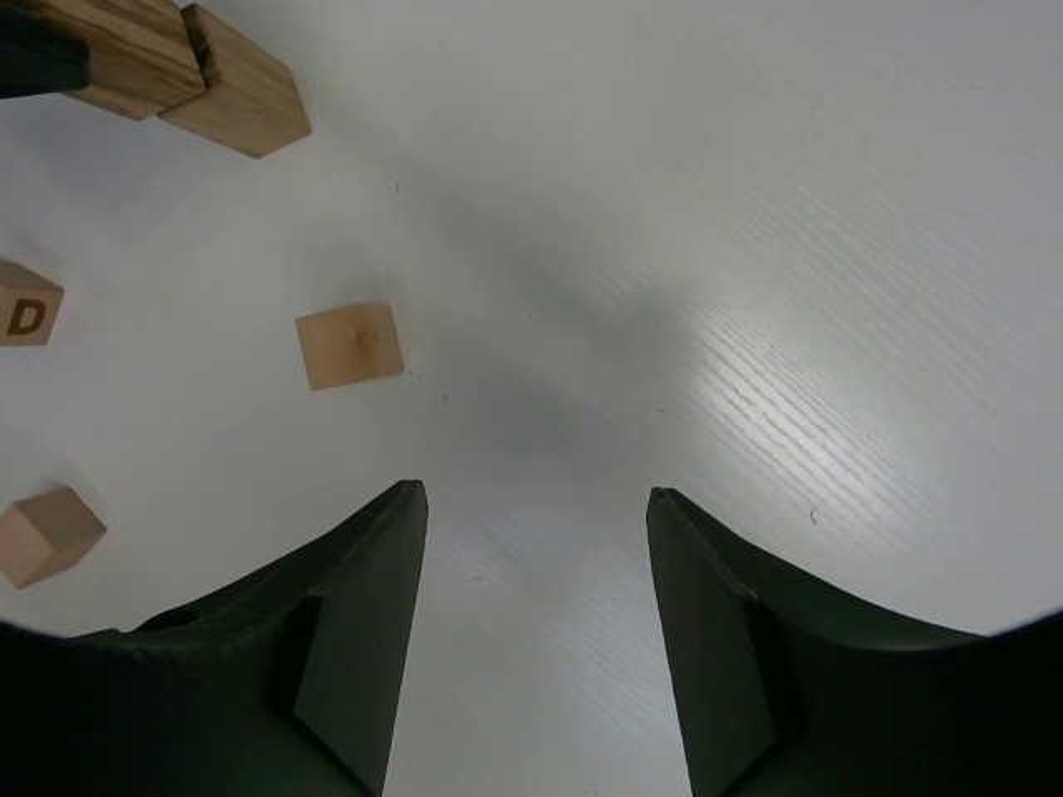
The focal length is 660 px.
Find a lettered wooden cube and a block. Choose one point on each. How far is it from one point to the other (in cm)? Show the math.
Lettered wooden cube: at (30, 299), depth ≈ 29.0 cm
Block: at (50, 532), depth ≈ 29.3 cm
Offset in the image plane ≈ 10.5 cm
Depth offset = 29.3 - 29.0 = 0.3 cm
Straight-line distance = sqrt(offset in the image plane^2 + depth offset^2) = sqrt(10.5^2 + 0.3^2) = 10.5 cm
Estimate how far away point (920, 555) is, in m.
0.257
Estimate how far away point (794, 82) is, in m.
0.244
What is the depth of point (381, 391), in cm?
28.5
